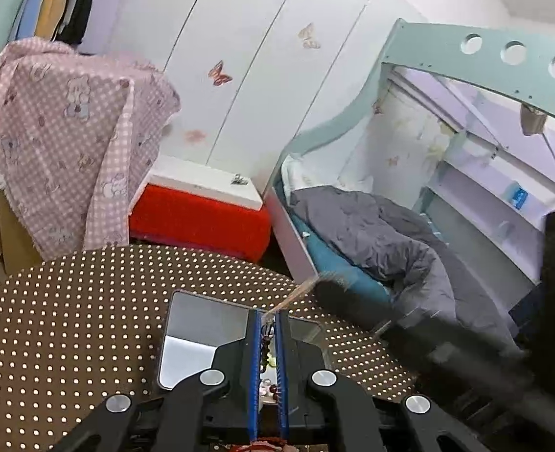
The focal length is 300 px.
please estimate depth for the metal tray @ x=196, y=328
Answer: about 0.8 ft
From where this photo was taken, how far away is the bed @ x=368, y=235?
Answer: about 4.2 ft
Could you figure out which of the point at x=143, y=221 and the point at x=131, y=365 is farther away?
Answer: the point at x=143, y=221
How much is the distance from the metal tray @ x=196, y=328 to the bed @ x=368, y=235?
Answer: about 3.7 ft
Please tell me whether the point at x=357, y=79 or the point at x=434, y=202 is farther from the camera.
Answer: the point at x=434, y=202
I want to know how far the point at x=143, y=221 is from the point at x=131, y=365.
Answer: about 3.8 ft
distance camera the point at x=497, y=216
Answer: about 4.8 ft
